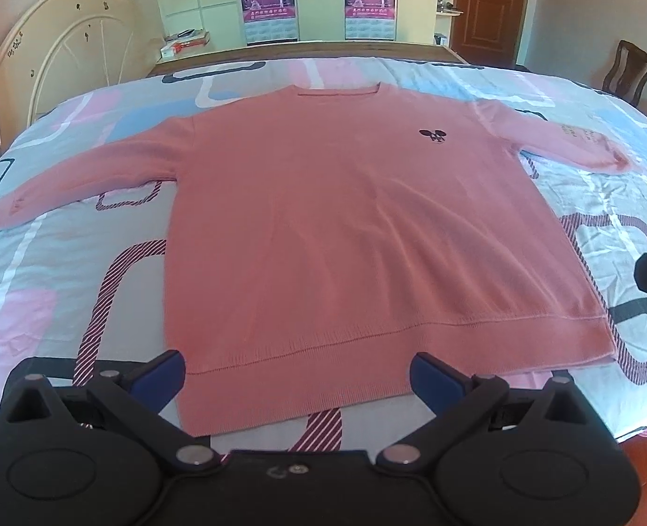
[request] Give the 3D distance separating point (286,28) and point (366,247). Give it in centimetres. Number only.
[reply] 258.9
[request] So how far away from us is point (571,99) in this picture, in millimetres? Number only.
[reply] 676
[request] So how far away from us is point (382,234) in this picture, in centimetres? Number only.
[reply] 37.1
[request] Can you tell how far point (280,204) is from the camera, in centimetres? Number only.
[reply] 40.9
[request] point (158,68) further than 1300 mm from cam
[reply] yes
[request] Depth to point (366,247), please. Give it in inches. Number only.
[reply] 14.1
